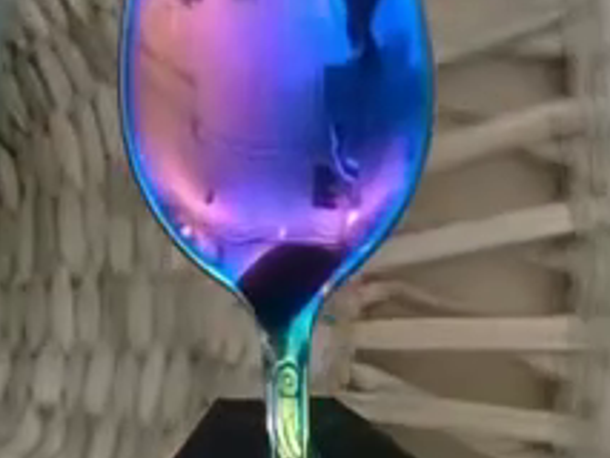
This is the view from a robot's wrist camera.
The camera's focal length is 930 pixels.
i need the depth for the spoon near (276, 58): 102mm
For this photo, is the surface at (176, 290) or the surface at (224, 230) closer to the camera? the surface at (224, 230)
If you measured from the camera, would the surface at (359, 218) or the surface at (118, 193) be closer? the surface at (359, 218)
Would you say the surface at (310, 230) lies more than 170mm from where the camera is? nope
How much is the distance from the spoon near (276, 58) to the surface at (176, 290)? 60mm
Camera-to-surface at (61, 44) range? 154mm
